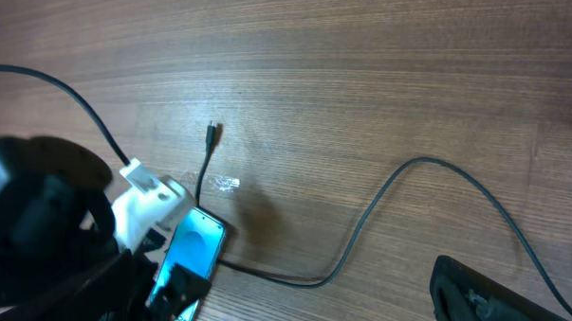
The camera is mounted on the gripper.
Looking through the camera, point x=299, y=138 is about 35.7 centimeters away.
Seen from the camera, of point x=105, y=35 and point x=106, y=176 the further one is point x=105, y=35.
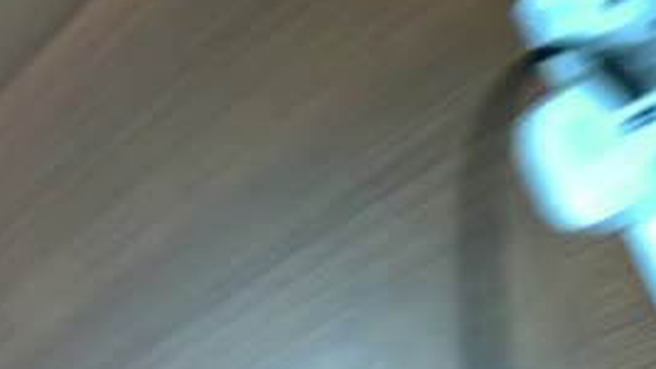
Looking through the camera, point x=514, y=40 is about 33.7 centimeters away.
Seen from the camera, of point x=637, y=35 and point x=377, y=104 the further one is point x=377, y=104.
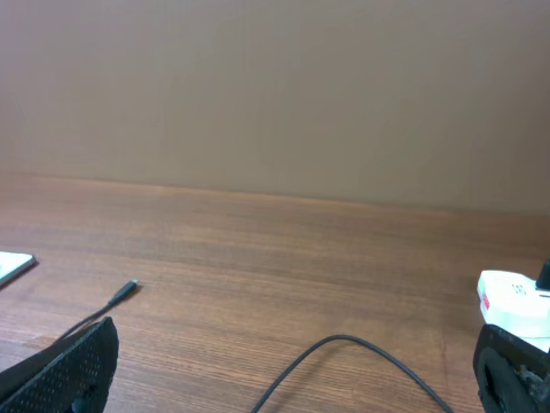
Looking through the camera, point x=244, y=228 is about 54.8 centimeters away.
Seen from the camera, of point x=93, y=386 and point x=242, y=225 the further one is point x=242, y=225.
